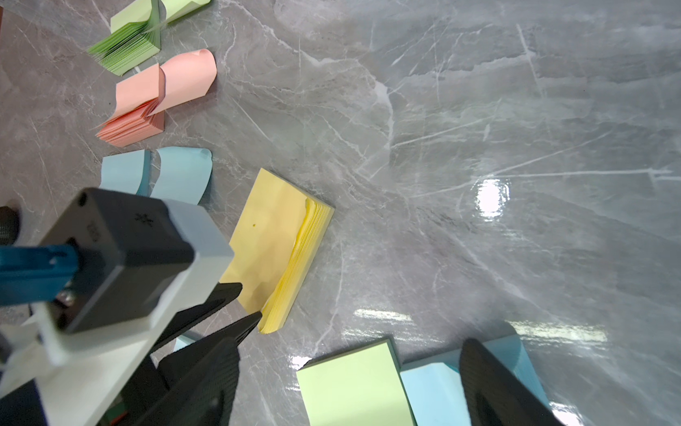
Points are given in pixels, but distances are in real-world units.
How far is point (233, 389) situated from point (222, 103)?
0.255m

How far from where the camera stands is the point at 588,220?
0.513 feet

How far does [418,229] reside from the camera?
0.640ft

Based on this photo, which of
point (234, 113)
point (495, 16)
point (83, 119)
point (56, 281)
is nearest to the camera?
point (56, 281)

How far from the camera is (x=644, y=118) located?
14.8cm

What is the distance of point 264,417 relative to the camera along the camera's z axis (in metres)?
0.237

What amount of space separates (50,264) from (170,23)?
1.154ft

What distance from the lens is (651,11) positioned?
148 millimetres

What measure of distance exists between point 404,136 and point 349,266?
3.99 inches

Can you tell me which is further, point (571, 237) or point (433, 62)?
point (433, 62)

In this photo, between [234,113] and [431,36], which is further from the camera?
[234,113]

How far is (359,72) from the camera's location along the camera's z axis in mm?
219

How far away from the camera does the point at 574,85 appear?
0.161m

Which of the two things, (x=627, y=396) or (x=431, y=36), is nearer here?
(x=627, y=396)

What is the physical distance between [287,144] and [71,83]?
392 millimetres

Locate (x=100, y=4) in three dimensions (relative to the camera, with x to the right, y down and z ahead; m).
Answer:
(-0.340, -0.277, 0.385)

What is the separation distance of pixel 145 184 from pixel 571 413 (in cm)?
40.5

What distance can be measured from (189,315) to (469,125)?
23.0 cm

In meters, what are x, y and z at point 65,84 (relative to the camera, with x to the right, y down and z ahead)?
(-0.402, -0.177, 0.404)

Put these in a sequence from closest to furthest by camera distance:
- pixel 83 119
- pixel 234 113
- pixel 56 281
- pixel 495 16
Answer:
pixel 56 281
pixel 495 16
pixel 234 113
pixel 83 119

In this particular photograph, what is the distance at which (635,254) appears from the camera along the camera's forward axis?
0.483ft

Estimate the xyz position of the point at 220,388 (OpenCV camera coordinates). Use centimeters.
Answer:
(-3.7, 5.0, 8.9)

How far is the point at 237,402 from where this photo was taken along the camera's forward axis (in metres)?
0.248
